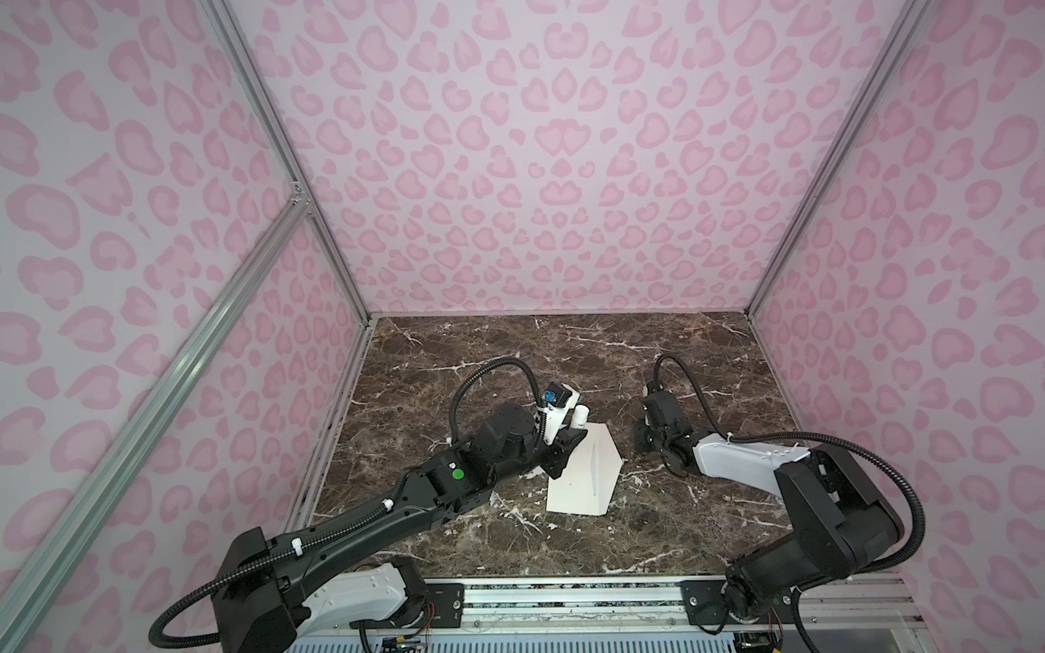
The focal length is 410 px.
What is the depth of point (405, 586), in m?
0.636
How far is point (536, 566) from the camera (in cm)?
79.5
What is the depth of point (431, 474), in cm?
53.0
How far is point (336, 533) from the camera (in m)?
0.447
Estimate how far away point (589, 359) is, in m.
1.125
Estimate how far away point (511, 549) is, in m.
0.816
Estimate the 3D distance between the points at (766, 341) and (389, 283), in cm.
112.9
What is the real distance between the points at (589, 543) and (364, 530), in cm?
50.7
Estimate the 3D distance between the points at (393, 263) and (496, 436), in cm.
78.7
